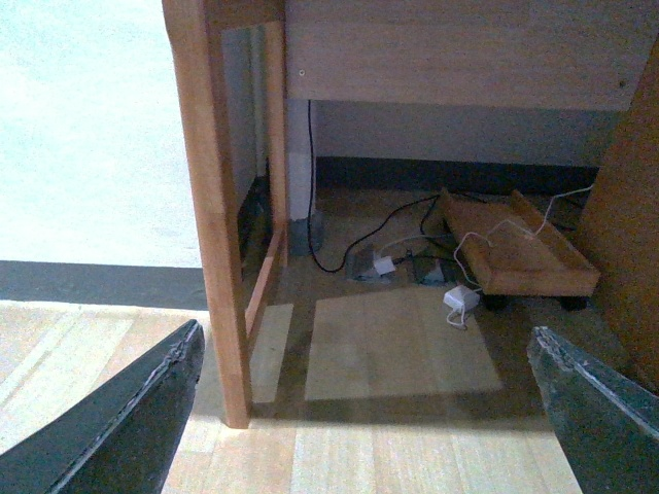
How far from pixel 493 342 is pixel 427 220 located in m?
0.54

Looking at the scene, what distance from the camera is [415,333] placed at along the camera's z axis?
0.87 meters

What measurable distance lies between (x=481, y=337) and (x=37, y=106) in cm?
92.0

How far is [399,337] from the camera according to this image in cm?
86.0

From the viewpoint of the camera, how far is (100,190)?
74.0 centimetres

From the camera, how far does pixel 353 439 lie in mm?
647

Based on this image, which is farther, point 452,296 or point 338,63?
point 452,296

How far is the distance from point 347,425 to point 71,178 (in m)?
0.65

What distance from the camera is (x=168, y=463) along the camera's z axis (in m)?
0.09

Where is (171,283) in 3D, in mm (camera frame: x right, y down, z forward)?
(-323, 63, 840)

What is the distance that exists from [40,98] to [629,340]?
117.2 centimetres

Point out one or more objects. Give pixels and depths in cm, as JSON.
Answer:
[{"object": "low wooden trolley", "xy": [520, 258], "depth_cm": 93.9}, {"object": "desk leg", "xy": [211, 206], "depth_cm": 44.1}]

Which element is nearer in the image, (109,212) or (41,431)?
(41,431)

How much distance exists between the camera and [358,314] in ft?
3.02

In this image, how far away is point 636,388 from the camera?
0.08 m

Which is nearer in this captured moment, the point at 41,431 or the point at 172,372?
the point at 41,431

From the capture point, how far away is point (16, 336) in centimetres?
84.6

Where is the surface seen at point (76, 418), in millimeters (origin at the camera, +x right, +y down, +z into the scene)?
(-42, 28, 68)
